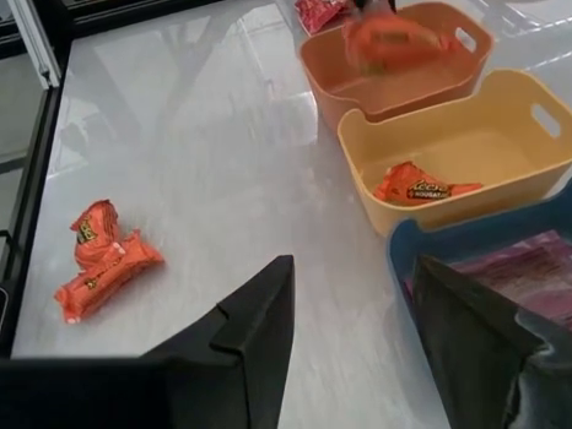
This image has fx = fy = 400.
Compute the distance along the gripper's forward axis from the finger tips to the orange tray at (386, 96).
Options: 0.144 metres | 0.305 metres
0.305 metres
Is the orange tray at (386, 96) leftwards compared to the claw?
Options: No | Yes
No
